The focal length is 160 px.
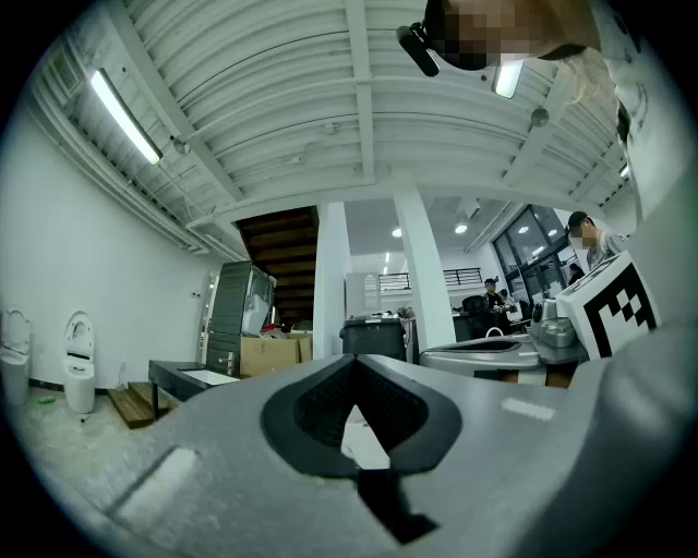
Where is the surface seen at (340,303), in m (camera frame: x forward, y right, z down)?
(2.202, -0.133, 0.379)

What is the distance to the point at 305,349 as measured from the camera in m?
1.157

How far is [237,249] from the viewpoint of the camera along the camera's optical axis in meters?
2.710

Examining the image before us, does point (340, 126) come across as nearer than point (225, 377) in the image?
No

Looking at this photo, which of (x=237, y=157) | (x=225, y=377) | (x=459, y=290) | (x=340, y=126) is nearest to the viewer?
(x=225, y=377)

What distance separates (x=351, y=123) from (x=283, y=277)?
2.457 m

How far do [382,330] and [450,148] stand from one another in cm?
200.1

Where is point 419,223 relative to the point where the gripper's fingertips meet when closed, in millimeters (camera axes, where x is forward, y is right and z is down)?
(1199, 577, -495)

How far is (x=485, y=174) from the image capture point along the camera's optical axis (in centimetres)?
149.4

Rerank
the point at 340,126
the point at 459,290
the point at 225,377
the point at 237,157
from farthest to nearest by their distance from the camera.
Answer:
the point at 459,290 → the point at 237,157 → the point at 340,126 → the point at 225,377

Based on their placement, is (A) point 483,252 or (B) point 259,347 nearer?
(B) point 259,347

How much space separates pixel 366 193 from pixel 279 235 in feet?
4.607

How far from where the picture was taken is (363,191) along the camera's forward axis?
5.424 feet

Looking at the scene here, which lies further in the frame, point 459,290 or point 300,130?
point 459,290

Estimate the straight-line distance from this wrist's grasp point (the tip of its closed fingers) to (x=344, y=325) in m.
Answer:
1.382

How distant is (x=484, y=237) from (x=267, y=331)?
322.33 inches

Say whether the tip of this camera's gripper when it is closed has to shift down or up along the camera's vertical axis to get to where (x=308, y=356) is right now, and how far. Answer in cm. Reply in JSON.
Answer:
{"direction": "down", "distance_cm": 57.2}

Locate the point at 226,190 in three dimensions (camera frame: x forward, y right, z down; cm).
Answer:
(151.1, -143.8, -99.2)

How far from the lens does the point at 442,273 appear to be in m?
1.132

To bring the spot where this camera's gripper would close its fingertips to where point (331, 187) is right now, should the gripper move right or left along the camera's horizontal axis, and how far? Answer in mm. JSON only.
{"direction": "left", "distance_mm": 215}

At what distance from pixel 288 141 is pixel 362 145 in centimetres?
73.3

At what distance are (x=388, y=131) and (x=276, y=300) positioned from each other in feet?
10.587

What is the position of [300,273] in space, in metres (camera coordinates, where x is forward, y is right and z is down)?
(2.698, -0.844, -0.045)

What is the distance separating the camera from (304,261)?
258.8 cm

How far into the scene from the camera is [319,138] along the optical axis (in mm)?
1309

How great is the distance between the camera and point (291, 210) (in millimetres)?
2109

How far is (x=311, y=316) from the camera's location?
324.9 cm
